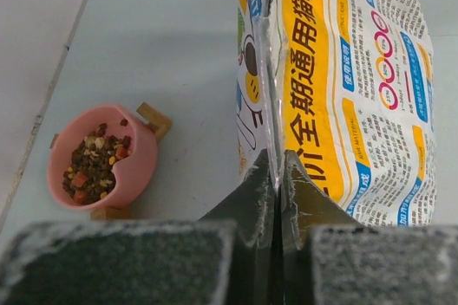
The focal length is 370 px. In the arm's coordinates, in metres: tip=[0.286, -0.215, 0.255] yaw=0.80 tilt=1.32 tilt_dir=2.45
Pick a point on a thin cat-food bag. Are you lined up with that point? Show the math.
Thin cat-food bag: at (334, 35)
Spot straight below the gripper: (364, 233)
Offset right in the image ~ 0.019 m, ignoring height (the point only appears left of the landing spot because of the viewpoint)
Offset up in the image ~ 0.082 m
Image right, in the arm's axes = (cos(yaw), sin(yaw)) = (cos(0.80), sin(0.80)) = (0.697, 0.717)
Image up, in the arm's axes = (-sin(yaw), cos(yaw)) = (-0.717, 0.697)
Move = offset right * image right + offset up * image up = 0.019 * (0.697, 0.717) + 0.082 * (-0.717, 0.697) = (-0.046, 0.071) m
Goal = tip + move = (0.286, -0.215) + (-0.046, 0.071) = (0.240, -0.144) m
Distance to move = sqrt((-0.046)**2 + 0.071**2) = 0.085 m
Lined up (within 0.02 m)? 0.085 >= 0.02, so no
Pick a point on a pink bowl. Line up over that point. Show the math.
Pink bowl: at (132, 170)
Spot straight below the gripper: (364, 233)
Offset right in the image ~ -0.239 m
Offset up in the image ~ 0.071 m
Image right, in the arm's axes = (cos(yaw), sin(yaw)) = (cos(0.80), sin(0.80)) = (0.697, 0.717)
Image up, in the arm's axes = (-sin(yaw), cos(yaw)) = (-0.717, 0.697)
Move = offset right * image right + offset up * image up = -0.239 * (0.697, 0.717) + 0.071 * (-0.717, 0.697) = (-0.217, -0.122) m
Goal = tip + move = (0.286, -0.215) + (-0.217, -0.122) = (0.069, -0.337) m
Distance to move = sqrt((-0.217)**2 + (-0.122)**2) = 0.249 m
Already lined up (within 0.02 m)? 0.249 >= 0.02, so no
